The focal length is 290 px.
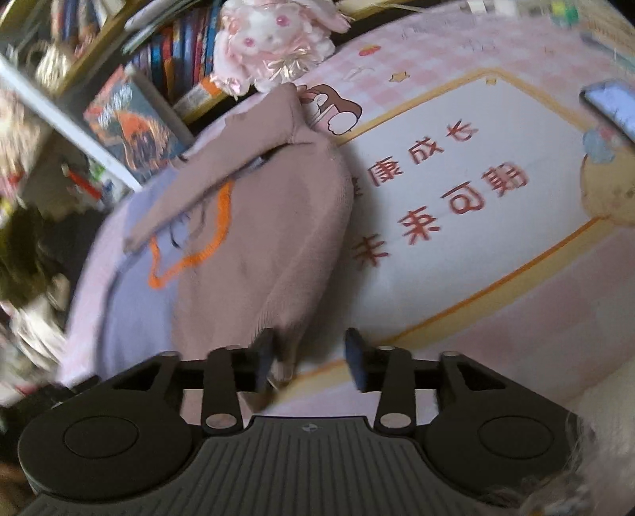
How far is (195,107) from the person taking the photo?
52.6 centimetres

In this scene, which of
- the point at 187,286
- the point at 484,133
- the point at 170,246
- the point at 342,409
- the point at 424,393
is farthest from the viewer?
the point at 170,246

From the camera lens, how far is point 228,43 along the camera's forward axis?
370 mm

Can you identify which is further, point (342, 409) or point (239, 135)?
point (239, 135)

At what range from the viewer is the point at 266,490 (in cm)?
3.8

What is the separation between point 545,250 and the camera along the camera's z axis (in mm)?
127

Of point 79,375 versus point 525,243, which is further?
point 79,375

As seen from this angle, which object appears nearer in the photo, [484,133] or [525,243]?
[525,243]

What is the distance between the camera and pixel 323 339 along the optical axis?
178 millimetres

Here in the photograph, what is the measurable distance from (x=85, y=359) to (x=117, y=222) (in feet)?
1.130

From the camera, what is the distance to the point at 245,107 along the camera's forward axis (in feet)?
1.553

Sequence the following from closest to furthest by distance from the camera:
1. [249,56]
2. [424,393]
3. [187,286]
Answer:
[424,393], [187,286], [249,56]

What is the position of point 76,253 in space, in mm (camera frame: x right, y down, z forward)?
(-575, -27, 574)

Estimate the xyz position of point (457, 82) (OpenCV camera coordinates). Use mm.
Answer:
(152, -184, 230)

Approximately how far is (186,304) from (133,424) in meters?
0.222

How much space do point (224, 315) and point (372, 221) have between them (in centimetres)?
13.3

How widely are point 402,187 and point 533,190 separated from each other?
0.318 feet

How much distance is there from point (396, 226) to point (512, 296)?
0.089 metres

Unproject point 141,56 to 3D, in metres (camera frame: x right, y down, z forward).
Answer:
(-0.358, -0.451, 0.447)

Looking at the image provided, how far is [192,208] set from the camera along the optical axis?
13.26 inches

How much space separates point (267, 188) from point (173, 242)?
14.3cm

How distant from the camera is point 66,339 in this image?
0.510 metres

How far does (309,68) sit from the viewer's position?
16.49 inches
